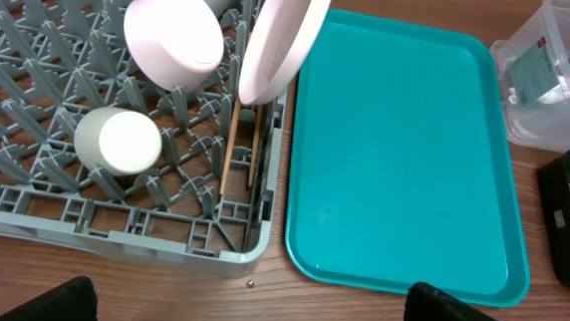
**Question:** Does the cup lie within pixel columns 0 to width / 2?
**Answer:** yes

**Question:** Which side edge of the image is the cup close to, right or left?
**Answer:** left

